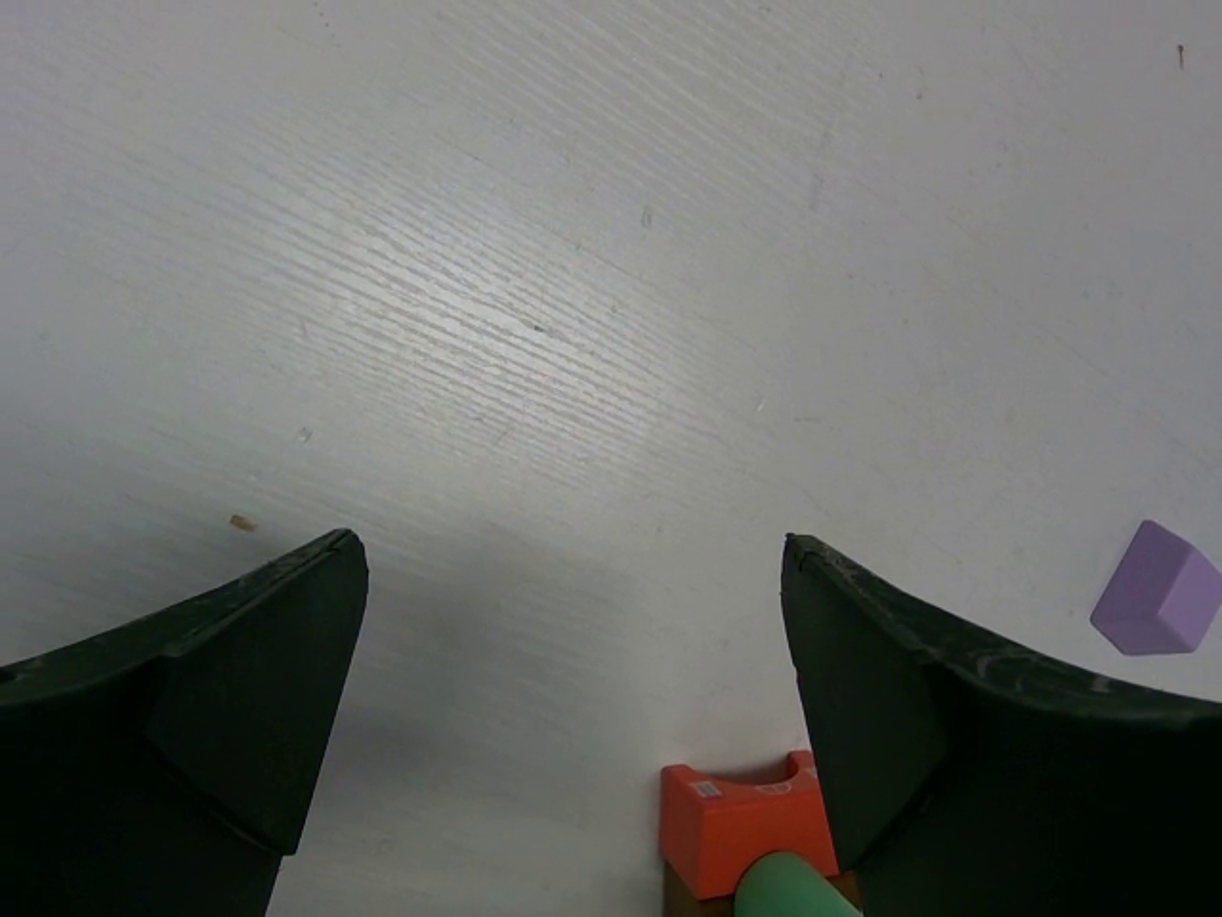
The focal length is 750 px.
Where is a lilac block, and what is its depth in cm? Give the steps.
Location: (1156, 589)
Edges: (1131, 654), (1191, 545)
Size in the image = √((1191 − 1131)² + (654 − 545)²) = 124 px
Actual size ≈ 5.2 cm
Depth = focal length × actual size / size in the image = 750 × 5.2 / 124 = 31.5 cm
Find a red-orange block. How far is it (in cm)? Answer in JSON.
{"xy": [736, 826], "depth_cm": 22.8}
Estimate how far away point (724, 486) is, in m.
0.254
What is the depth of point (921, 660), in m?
0.084
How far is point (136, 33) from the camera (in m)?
0.191
